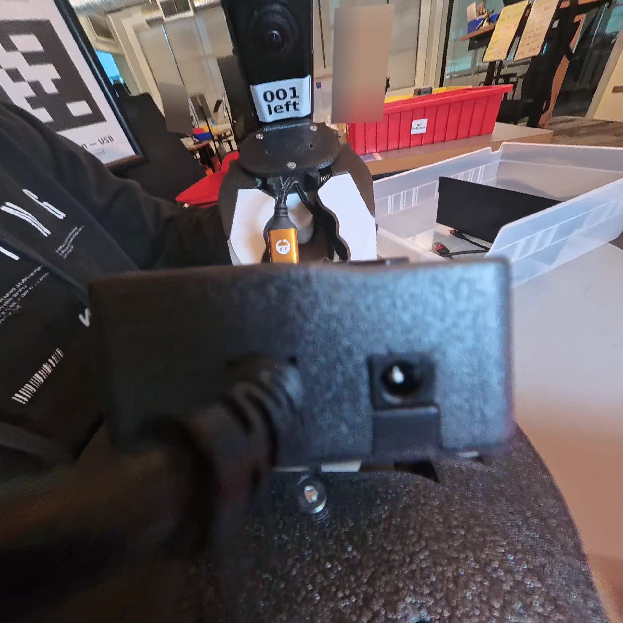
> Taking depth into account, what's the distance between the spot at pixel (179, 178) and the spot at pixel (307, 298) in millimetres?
1124 millimeters
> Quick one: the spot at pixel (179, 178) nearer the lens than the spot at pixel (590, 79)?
yes
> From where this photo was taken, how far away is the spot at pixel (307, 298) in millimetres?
48 millimeters
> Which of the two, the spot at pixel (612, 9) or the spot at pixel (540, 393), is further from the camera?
the spot at pixel (612, 9)
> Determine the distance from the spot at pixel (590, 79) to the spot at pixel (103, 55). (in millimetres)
7709 millimeters
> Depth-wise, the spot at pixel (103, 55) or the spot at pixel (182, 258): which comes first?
the spot at pixel (182, 258)
